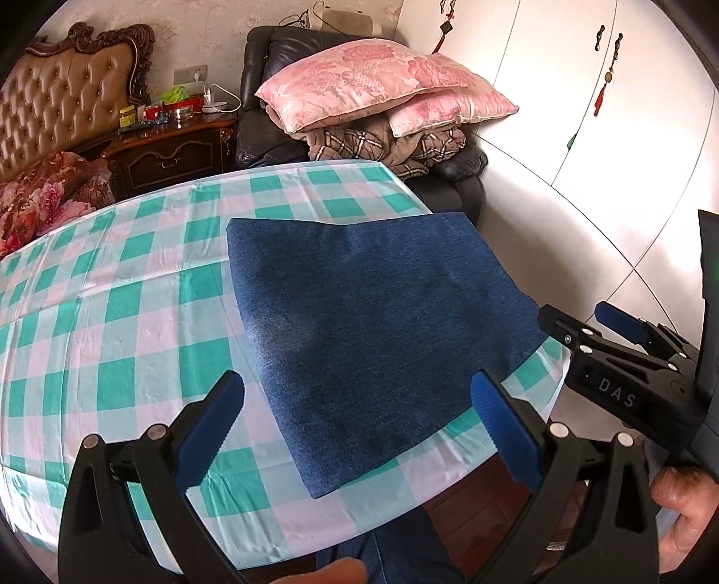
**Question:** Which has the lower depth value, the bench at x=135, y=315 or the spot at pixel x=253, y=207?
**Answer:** the bench at x=135, y=315

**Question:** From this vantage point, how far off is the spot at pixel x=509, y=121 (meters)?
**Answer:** 0.781 m

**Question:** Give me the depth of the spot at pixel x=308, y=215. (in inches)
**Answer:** 16.0 in

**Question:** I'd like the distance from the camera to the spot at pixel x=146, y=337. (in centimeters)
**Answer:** 23.2 cm

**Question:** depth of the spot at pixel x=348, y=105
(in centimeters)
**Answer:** 60.6 cm

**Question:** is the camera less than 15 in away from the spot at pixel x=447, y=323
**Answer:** yes

